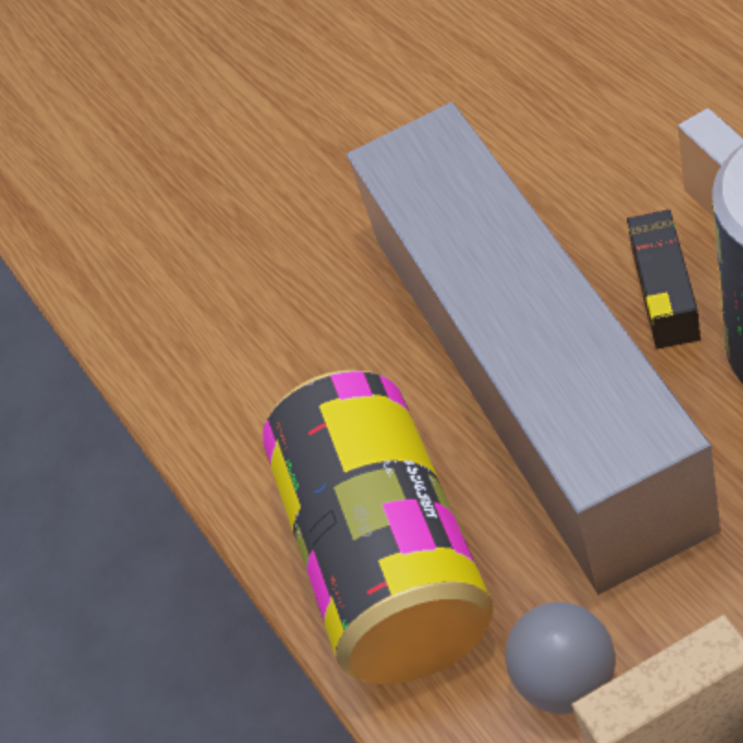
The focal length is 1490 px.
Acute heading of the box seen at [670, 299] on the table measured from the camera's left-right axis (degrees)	86
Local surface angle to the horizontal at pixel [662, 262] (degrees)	0
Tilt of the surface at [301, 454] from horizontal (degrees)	30
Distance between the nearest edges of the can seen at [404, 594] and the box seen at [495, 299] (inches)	1.3
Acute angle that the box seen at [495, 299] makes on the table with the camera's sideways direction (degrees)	66
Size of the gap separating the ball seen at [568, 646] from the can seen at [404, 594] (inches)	0.4
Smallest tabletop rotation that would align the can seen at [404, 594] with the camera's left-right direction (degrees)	72
